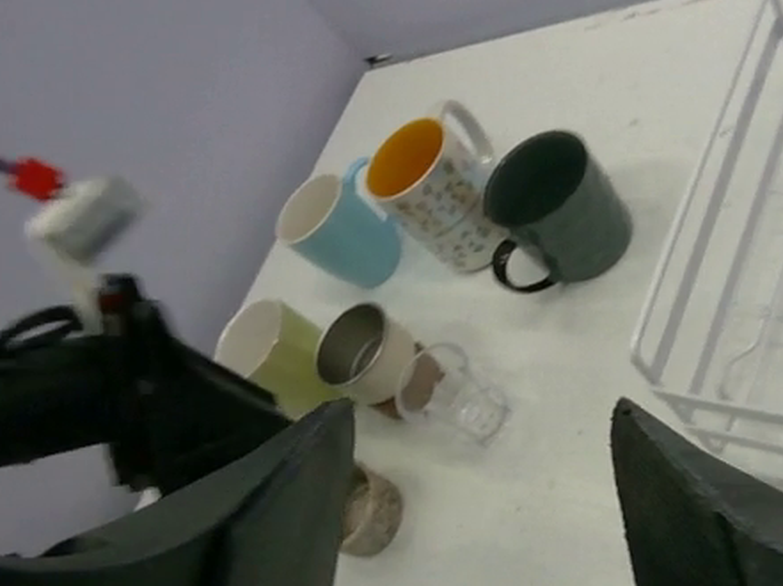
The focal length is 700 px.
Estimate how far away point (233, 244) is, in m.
0.878
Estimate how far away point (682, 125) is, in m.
0.579
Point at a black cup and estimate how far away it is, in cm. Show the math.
Location: (579, 203)
Endpoints: (535, 136), (570, 281)
Apparent size = √((570 − 535)² + (281 − 136)²) = 149 px
True size ≈ 11.5 cm
Distance from the camera = focal length × true size / apparent size = 700 × 11.5 / 149 = 54.0 cm
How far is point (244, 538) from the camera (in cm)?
8.2
